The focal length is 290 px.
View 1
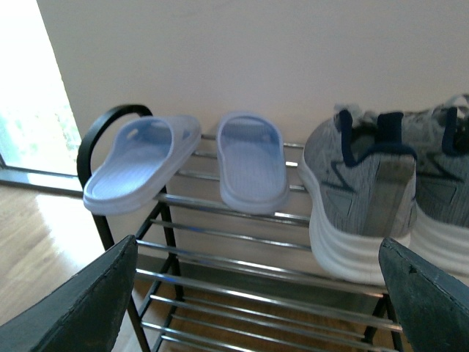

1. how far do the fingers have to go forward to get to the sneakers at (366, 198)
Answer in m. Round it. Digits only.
0.11
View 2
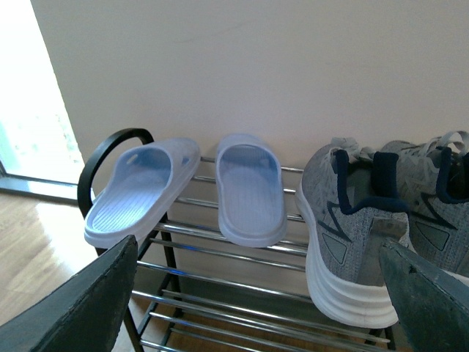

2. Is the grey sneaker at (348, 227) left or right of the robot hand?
right
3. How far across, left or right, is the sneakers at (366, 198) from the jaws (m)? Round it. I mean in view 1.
right 0.09
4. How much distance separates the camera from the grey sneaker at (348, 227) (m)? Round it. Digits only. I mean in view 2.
0.22
